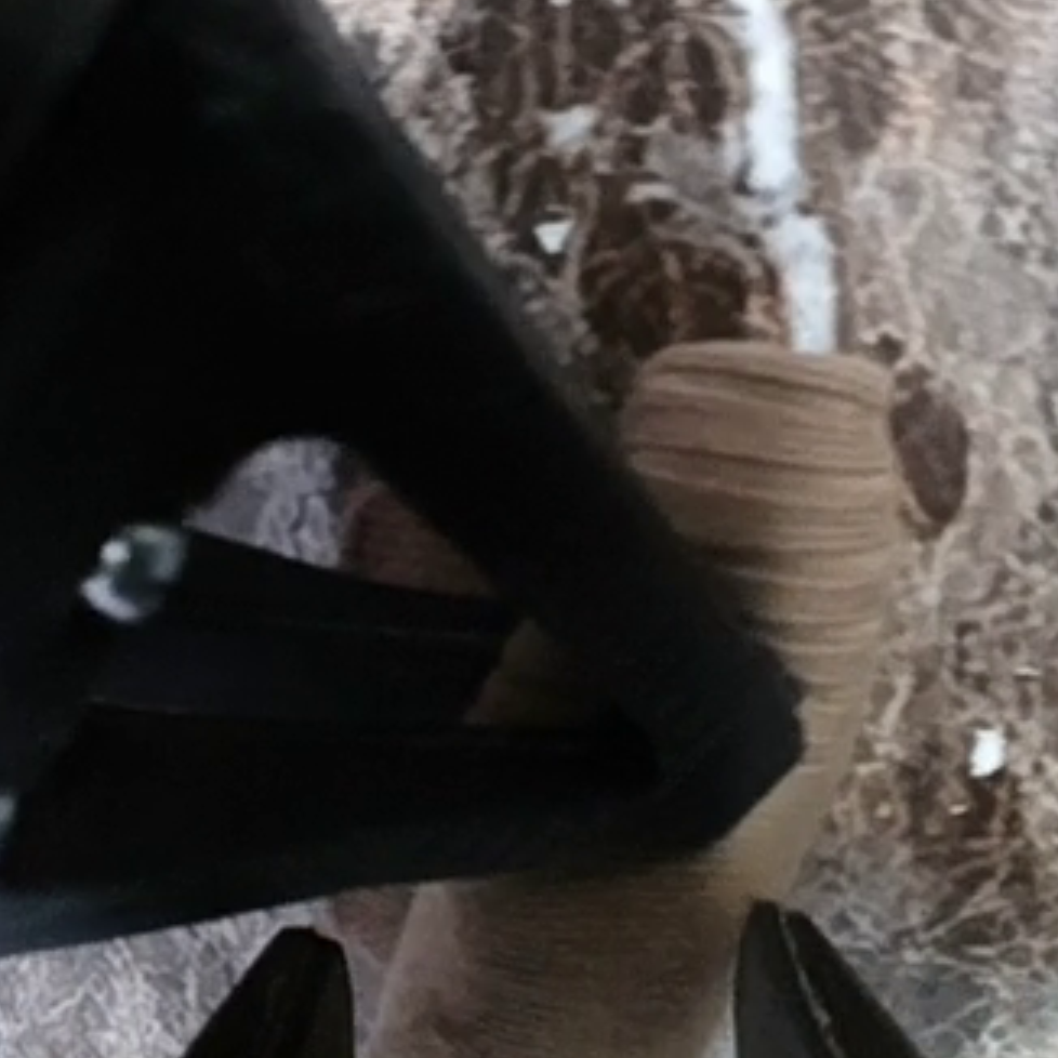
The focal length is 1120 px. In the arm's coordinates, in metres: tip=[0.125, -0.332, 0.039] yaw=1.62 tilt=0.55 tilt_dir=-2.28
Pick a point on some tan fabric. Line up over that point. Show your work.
Tan fabric: at (550, 1007)
Where the gripper would land: (578, 917)
Error right in the picture ≈ -0.004 m
Error up in the picture ≈ -0.011 m
Picture right, in the arm's axes = (cos(yaw), sin(yaw)) = (cos(1.62), sin(1.62)) = (-0.049, 0.999)
Picture up, in the arm's axes = (-sin(yaw), cos(yaw)) = (-0.999, -0.049)
Move = error right * picture right + error up * picture up = -0.004 * (-0.049, 0.999) + (-0.011) * (-0.999, -0.049) = (0.011, -0.003) m
Goal = tip + move = (0.125, -0.332) + (0.011, -0.003) = (0.136, -0.335) m
Length of the move = sqrt(0.011^2 + (-0.003)^2) = 0.011 m
Already lined up (within 0.02 m)? 0.011 < 0.02, so yes
